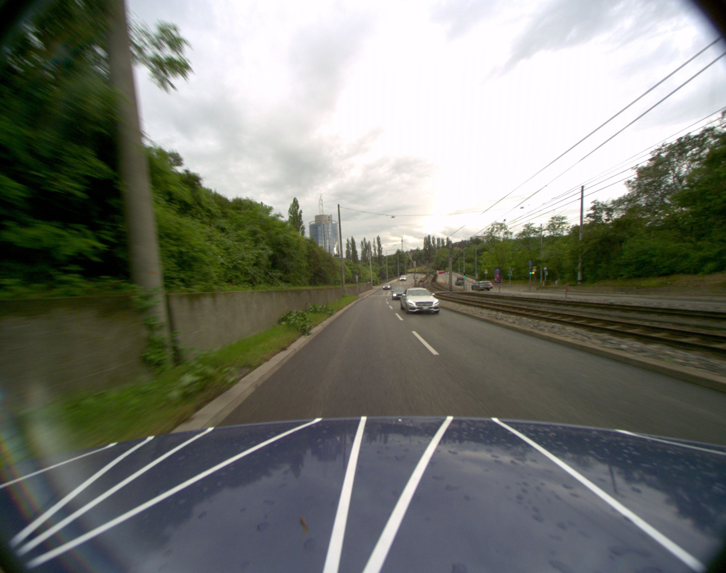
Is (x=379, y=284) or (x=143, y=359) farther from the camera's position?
(x=379, y=284)

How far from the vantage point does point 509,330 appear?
8.68 m

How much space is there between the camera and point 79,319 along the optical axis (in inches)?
119

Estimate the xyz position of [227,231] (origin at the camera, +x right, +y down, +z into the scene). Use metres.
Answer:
(-5.73, -2.42, 10.69)

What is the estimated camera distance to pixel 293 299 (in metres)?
11.3

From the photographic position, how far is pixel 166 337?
4319 millimetres

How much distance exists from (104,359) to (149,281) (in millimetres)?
1261

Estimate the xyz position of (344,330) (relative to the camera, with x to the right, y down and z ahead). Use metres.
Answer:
(-0.80, 1.61, 9.94)

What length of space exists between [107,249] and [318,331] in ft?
19.4

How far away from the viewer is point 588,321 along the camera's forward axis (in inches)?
380

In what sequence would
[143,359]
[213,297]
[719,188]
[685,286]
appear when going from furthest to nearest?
[685,286], [719,188], [213,297], [143,359]

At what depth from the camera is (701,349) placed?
239 inches

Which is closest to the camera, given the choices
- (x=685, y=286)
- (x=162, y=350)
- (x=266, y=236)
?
(x=162, y=350)

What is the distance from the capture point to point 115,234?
441 cm

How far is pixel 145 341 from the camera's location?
385 centimetres

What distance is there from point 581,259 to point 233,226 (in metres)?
36.4

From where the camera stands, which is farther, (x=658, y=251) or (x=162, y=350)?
(x=658, y=251)

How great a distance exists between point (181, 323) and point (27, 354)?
81.5 inches

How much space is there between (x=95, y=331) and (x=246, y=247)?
22.9 feet

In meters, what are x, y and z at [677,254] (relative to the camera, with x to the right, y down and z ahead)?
(25.31, -2.81, 20.61)

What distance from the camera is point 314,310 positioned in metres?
12.8

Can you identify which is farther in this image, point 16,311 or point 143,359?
point 143,359

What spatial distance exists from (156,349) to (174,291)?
1.98 meters
